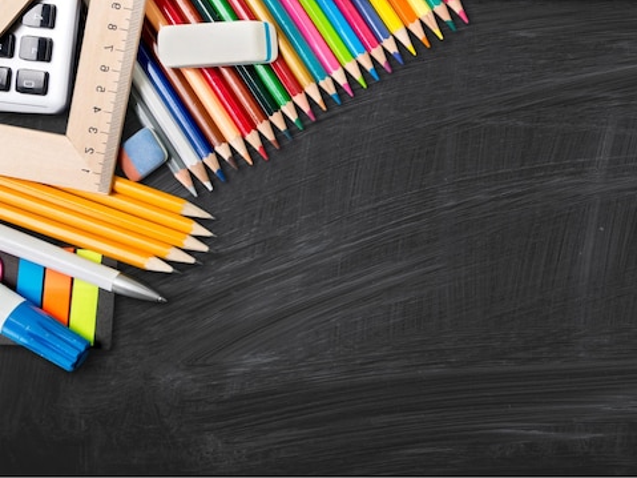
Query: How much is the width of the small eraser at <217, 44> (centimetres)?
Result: 2.0 centimetres
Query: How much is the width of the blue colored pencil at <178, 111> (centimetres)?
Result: 0.7 centimetres
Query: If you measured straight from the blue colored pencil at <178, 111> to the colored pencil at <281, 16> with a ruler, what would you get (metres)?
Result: 0.066 metres
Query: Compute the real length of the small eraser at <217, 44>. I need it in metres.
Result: 0.056 metres
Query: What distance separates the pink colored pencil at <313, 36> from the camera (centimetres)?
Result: 60.0 centimetres
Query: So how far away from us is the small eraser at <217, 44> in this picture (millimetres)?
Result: 587 millimetres
